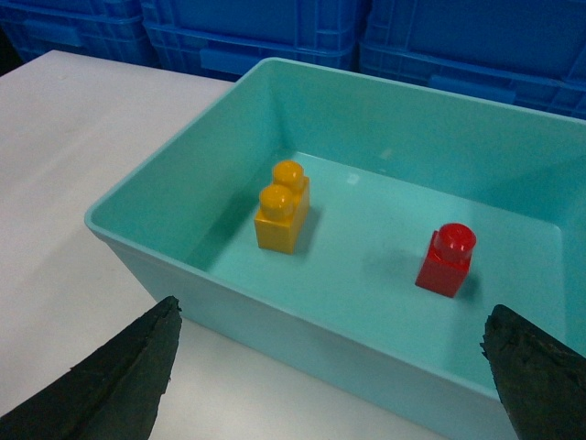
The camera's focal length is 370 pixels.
Tell me whether the yellow two-stud brick at pixel (x=283, y=207) is left or right of the red block at pixel (x=445, y=259) in the image.
Options: right | left
left
If the yellow two-stud brick at pixel (x=283, y=207) is your reference, is the blue box at pixel (x=302, y=317) up or down in this image?
Options: up | down
down
For the blue box at pixel (x=302, y=317) to end up at the red block at pixel (x=445, y=259), does it shift right or left?
Options: left | right
right
Measured from the camera, is the blue box at pixel (x=302, y=317) farther or closer than the yellow two-stud brick at pixel (x=283, y=207)?
Options: farther | closer
closer
What is the depth of the red block at pixel (x=445, y=259) relative to the blue box at pixel (x=302, y=317), as seen from the camera: closer or farther?
Options: farther | closer
farther
